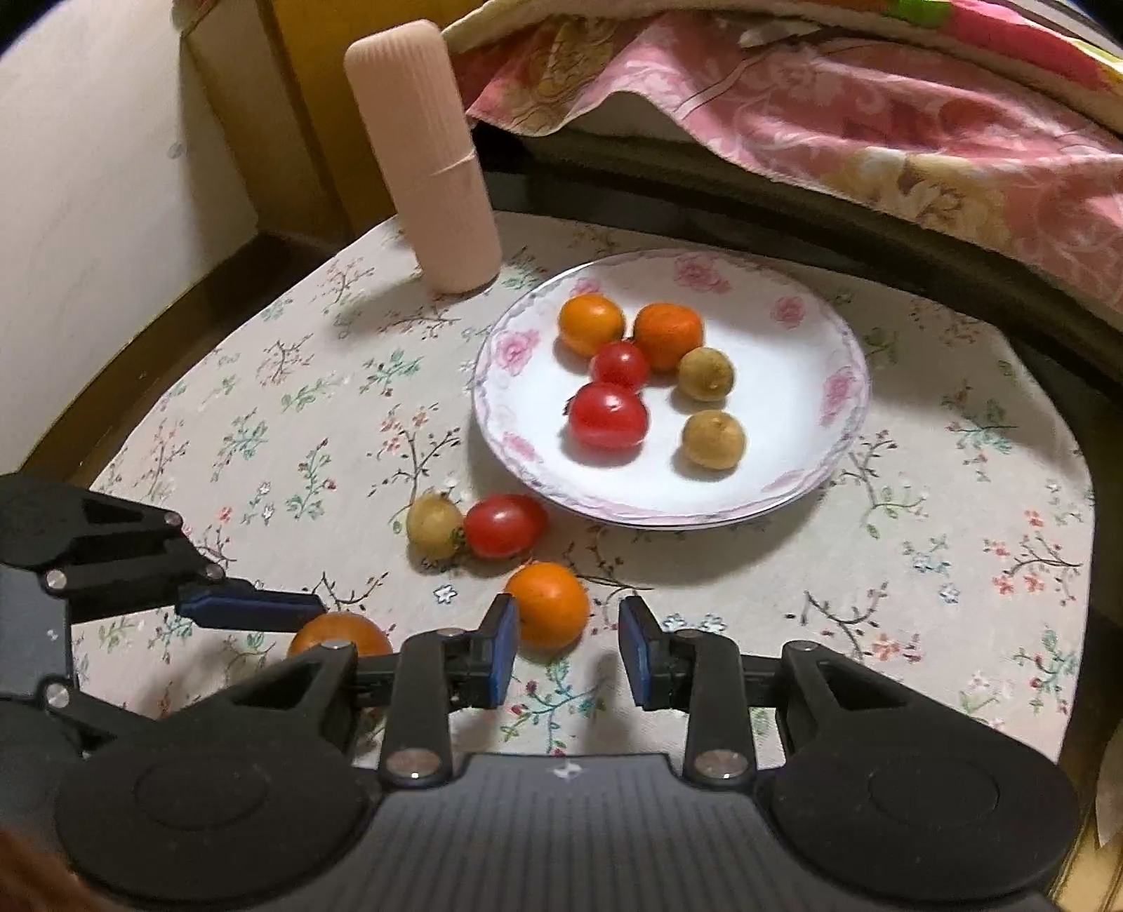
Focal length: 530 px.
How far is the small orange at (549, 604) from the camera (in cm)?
19.2
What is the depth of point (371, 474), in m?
0.260
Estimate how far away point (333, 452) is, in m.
0.274
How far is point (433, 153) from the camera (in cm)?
24.9
